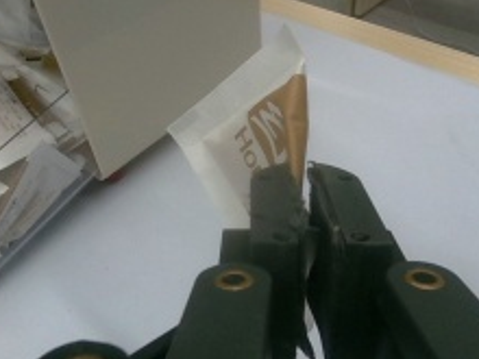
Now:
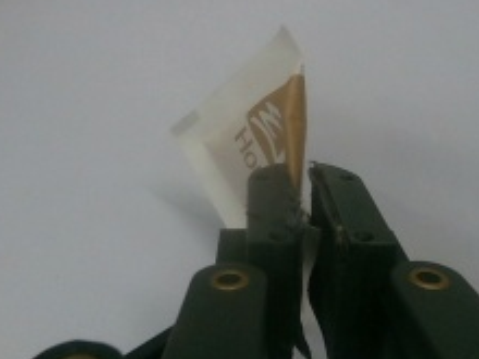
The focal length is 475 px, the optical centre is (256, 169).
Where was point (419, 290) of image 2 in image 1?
on the gripper
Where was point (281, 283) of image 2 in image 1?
on the gripper
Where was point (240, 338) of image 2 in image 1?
on the gripper
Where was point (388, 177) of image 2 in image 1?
out of view
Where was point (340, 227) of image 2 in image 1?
on the gripper
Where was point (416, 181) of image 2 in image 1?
out of view
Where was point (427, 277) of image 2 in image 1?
on the gripper
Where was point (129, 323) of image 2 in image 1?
out of view
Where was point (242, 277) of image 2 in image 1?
on the gripper
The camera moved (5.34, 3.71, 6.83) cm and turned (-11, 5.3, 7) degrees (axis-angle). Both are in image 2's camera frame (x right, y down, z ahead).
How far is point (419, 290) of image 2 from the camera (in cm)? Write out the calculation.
Same point in image 1: it moves with the camera, so can't triangulate
Depth ~ 6.7 cm
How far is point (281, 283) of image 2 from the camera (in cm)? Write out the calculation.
Same point in image 1: it moves with the camera, so can't triangulate
Depth ~ 7.7 cm
